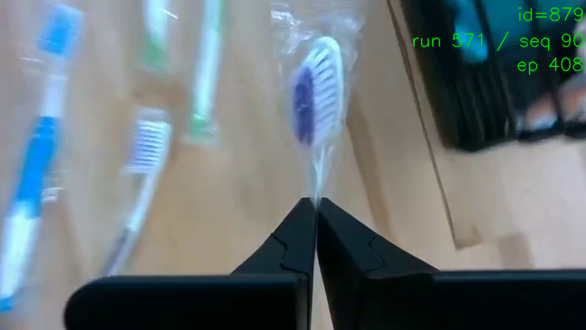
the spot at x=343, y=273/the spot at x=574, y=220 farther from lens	the spot at x=574, y=220
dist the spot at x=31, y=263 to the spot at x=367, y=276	0.23 metres
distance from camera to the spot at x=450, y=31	0.17 metres
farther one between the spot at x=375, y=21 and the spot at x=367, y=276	the spot at x=375, y=21
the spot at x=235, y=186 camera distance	0.19 metres
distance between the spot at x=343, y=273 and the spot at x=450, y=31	0.16 metres
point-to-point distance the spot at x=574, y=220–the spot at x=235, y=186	0.22 metres
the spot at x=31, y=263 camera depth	0.19 metres
